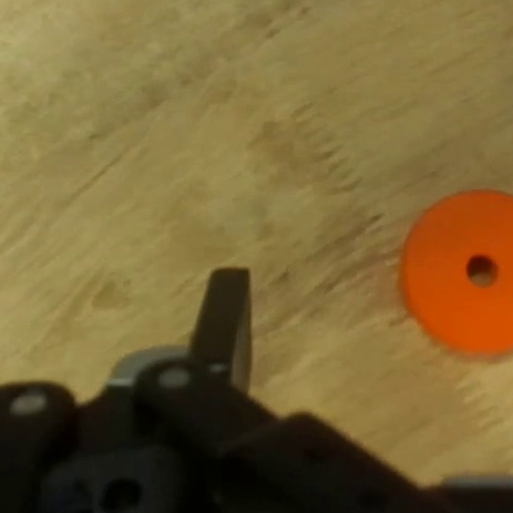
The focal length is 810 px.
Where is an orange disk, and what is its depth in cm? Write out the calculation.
Pixel: (482, 310)
Endpoints: (481, 190), (481, 357)
Size in the image = 357 − 190 = 167 px
True size ≈ 3.8 cm
Distance = focal length × true size ÷ size in the image = 810 × 3.8 ÷ 167 = 18.4 cm
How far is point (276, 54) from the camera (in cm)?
20.4
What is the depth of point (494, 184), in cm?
19.8
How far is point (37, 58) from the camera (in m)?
0.205
